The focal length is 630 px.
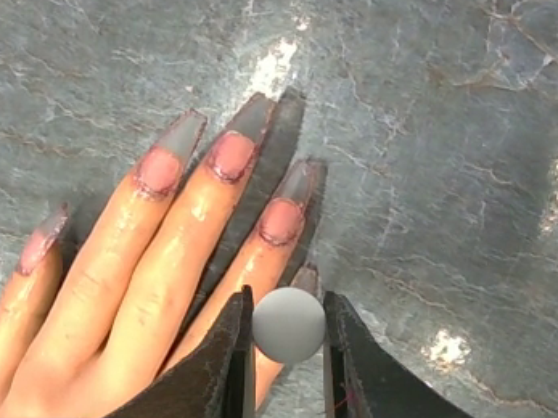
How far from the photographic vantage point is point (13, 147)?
206 millimetres

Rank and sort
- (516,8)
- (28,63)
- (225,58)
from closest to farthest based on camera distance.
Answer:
(516,8) → (225,58) → (28,63)

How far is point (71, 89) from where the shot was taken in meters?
0.194

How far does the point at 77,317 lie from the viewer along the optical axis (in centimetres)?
17.8

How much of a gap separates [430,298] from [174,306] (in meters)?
0.070

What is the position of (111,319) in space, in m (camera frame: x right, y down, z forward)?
(-0.047, 0.031, 0.180)

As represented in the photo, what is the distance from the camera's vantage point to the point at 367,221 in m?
0.173

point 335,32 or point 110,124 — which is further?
point 110,124

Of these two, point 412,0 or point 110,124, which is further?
point 110,124

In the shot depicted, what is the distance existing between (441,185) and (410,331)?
43mm

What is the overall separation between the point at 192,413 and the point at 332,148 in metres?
0.104

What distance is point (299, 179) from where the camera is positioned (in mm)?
171

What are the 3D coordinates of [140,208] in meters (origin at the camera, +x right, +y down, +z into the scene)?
(-0.035, 0.000, 0.162)

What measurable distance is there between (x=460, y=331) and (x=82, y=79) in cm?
13.3

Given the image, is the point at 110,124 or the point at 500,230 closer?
the point at 500,230

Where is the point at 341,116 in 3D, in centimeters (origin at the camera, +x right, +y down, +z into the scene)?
(1.7, -2.5, 16.9)

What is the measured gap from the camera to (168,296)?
0.170 meters

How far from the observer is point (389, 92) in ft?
0.536

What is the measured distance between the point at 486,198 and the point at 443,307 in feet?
0.108

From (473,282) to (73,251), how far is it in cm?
12.3

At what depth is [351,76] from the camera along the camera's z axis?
0.166 m

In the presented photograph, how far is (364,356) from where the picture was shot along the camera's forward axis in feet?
0.341

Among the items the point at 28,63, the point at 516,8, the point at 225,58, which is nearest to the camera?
the point at 516,8
